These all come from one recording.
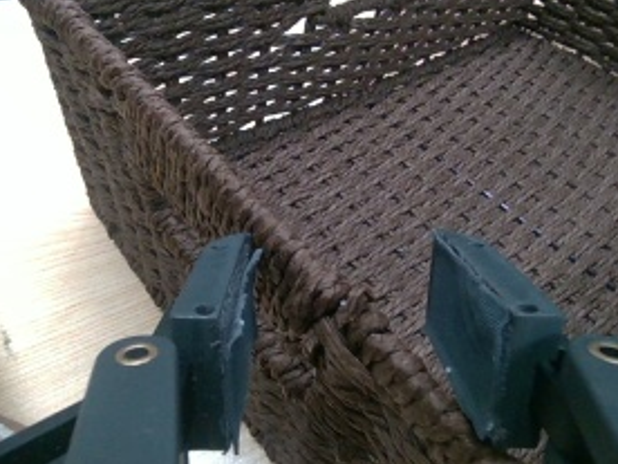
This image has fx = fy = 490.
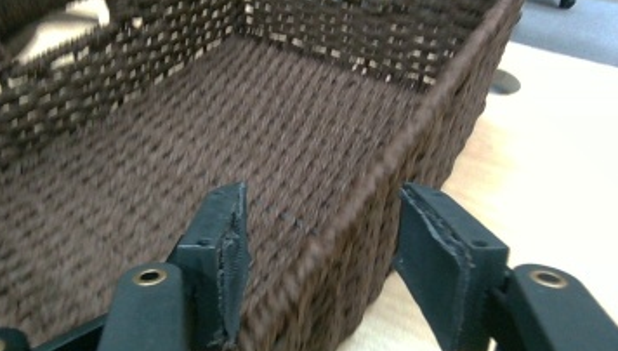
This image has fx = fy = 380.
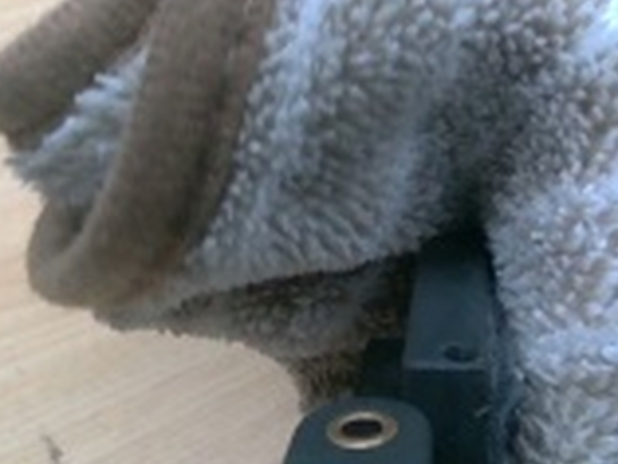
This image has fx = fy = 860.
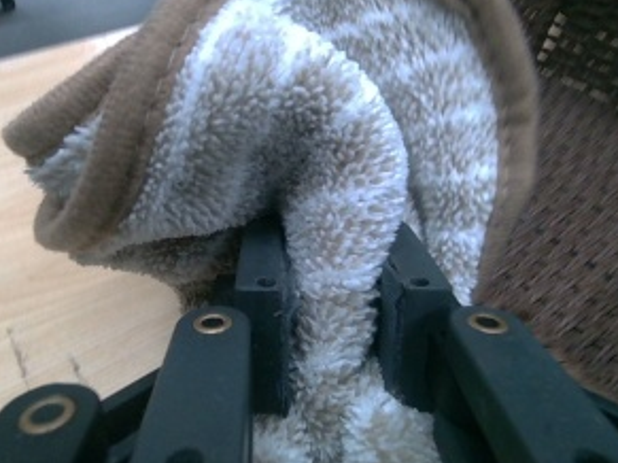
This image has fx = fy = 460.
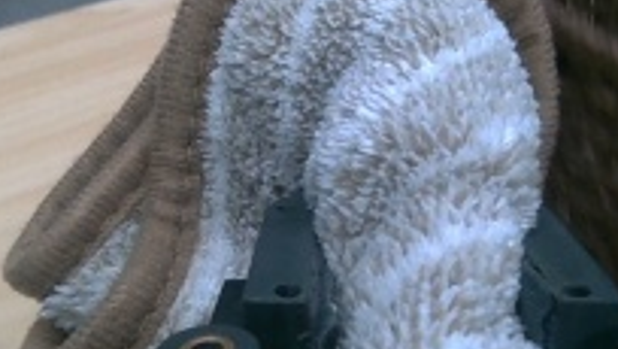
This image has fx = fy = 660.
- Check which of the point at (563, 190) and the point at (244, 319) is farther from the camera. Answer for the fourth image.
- The point at (563, 190) is the farther one.
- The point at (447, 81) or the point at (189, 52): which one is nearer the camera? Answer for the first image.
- Closer: the point at (189, 52)
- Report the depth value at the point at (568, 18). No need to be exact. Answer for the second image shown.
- It's 1779 millimeters away.
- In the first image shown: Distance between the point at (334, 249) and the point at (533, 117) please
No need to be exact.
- Approximately 183 millimeters.
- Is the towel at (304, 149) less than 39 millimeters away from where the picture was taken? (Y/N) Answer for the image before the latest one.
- N
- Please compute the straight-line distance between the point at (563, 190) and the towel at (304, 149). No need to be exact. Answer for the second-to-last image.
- 296 millimeters
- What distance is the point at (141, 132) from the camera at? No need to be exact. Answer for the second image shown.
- Approximately 298 millimeters.
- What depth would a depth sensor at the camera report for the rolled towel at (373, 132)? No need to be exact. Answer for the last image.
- Roughly 88 millimeters from the viewpoint.
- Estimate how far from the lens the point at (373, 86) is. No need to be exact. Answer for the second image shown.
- Roughly 343 millimeters from the viewpoint.
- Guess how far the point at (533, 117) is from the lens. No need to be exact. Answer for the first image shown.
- Roughly 328 millimeters.
